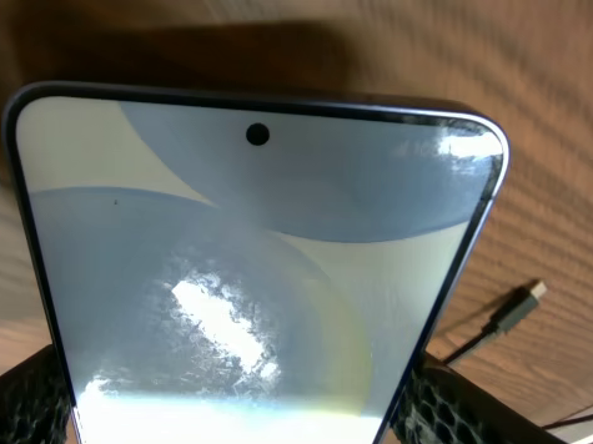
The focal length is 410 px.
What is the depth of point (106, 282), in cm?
7.2
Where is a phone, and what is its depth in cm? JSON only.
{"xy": [254, 225], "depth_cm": 6.6}
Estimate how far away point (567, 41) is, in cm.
9.3
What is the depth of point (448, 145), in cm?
5.9
